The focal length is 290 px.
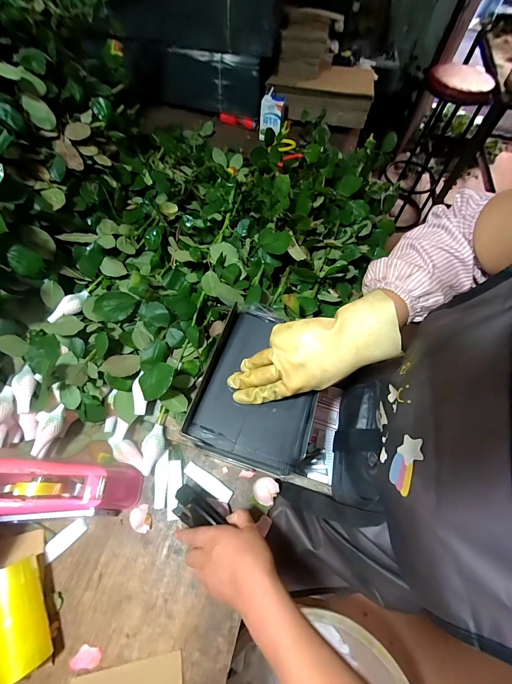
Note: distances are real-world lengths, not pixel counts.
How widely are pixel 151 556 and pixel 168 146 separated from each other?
0.867 meters

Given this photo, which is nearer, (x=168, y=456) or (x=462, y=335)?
(x=462, y=335)

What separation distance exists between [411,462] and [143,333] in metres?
0.471

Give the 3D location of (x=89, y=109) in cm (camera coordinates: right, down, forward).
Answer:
(-33.8, -47.2, 59.9)

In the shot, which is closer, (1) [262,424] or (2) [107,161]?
(1) [262,424]

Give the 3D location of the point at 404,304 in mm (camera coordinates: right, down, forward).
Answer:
(173, -44, 343)

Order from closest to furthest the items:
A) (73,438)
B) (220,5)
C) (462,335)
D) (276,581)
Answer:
(462,335) → (276,581) → (73,438) → (220,5)

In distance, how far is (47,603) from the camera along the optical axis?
41.3 centimetres

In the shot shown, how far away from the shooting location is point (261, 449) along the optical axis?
1.219ft

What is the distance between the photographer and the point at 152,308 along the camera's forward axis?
51.4 centimetres

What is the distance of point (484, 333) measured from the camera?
0.771ft

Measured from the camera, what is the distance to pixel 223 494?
1.592ft

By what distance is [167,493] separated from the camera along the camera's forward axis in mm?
481

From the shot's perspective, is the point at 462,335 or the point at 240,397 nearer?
the point at 462,335

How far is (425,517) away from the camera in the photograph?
223 mm

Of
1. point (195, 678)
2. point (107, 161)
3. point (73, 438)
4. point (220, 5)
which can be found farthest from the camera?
point (220, 5)

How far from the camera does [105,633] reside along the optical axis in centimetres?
40.6

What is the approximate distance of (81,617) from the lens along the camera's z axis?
41.3cm

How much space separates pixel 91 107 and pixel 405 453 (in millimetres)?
813

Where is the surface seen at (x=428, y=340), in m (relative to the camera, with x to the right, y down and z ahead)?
(0.170, -0.001, 0.291)

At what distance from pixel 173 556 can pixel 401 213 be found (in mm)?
2248

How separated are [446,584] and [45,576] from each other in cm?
51.8

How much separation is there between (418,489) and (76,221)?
26.36 inches
